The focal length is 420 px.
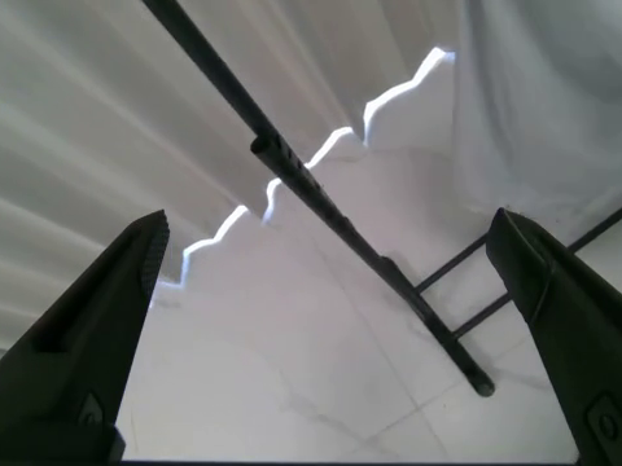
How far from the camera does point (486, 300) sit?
0.992 meters

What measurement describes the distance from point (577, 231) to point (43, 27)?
121.6 centimetres

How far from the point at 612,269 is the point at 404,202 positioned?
0.504 meters

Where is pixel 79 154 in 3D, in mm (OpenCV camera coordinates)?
(-584, -198, 1033)

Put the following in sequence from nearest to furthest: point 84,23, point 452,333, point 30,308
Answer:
point 84,23 < point 452,333 < point 30,308

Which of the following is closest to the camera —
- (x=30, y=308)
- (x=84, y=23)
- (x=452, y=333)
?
(x=84, y=23)

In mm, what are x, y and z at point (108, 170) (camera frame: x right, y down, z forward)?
(-543, -168, 1101)

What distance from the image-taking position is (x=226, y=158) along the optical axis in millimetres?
1246

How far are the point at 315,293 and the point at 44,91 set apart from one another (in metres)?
0.830

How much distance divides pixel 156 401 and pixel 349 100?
3.655 ft

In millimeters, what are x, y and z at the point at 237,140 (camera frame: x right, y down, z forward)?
(-218, -274, 1240)

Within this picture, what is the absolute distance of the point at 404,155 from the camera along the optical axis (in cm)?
127.5

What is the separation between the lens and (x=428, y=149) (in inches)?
49.07

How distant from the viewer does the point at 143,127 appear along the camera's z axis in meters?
1.035

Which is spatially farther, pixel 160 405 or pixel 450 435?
pixel 160 405

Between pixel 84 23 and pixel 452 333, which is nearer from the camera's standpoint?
pixel 84 23

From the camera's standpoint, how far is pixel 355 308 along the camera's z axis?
3.710ft

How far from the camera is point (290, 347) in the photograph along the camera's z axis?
3.820 feet

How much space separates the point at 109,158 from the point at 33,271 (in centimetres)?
41.6

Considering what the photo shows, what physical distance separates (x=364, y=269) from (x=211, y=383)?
561 mm

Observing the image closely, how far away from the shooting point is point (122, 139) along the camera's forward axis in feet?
3.444

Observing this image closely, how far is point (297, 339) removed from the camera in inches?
45.91

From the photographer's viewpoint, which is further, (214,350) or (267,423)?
(214,350)
